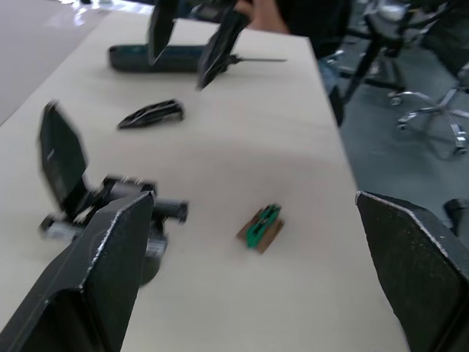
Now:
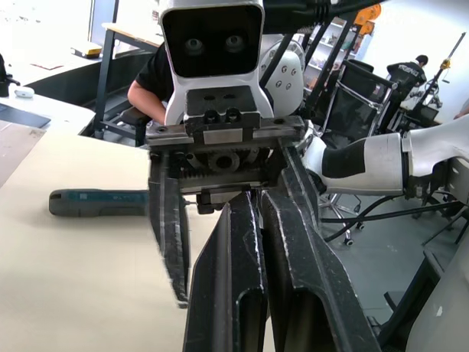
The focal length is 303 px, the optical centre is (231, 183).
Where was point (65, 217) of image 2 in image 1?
[125, 72]
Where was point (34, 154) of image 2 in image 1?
[102, 28]
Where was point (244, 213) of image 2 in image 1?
on the gripper
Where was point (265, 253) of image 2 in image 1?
on the gripper
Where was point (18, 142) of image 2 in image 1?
[89, 20]
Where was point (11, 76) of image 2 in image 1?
out of view
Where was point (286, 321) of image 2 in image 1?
on the gripper
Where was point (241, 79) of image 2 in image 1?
out of view
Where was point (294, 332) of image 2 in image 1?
on the gripper
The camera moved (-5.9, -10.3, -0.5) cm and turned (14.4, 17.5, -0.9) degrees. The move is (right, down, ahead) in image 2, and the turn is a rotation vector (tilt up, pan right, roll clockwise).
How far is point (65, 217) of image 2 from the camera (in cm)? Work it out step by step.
In image 1: (125, 72)
Lens distortion: small
With the camera's turn undone = (125, 72) rotated by (-14.4, -17.5, 0.9) degrees = (17, 139)
Disparity in y = 139 − 217 = -78 px
Pixels from centre = 139 − 183 = -44 px
Depth = (focal length × move down − pixels from centre × move ahead) ÷ disparity = (303 × (-10.3) − (-44) × (-0.5)) ÷ (-78) = (-3120.9 − 22) ÷ (-78) = -3142.9 ÷ (-78) = 40.3 cm
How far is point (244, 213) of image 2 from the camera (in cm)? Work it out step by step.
In image 1: it moves with the camera, so can't triangulate
Depth by eye ≈ 7.5 cm
